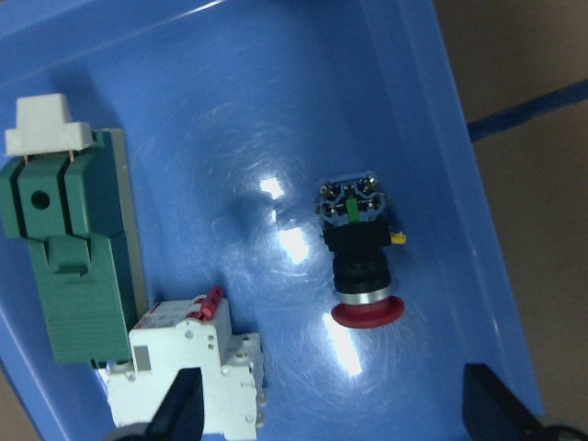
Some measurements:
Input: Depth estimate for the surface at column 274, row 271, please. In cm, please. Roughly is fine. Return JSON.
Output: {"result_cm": 24}
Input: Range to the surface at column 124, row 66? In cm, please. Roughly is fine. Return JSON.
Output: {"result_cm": 22}
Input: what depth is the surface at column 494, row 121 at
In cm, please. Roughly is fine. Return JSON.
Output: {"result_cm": 22}
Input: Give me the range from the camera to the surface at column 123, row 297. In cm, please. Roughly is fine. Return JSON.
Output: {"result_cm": 22}
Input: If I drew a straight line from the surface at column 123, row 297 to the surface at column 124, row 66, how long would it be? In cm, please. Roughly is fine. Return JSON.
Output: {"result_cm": 12}
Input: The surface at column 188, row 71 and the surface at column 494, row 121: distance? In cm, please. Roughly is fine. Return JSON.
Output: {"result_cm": 16}
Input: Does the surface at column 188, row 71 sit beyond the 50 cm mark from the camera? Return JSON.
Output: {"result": false}
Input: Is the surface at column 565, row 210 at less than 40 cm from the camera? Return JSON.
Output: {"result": true}
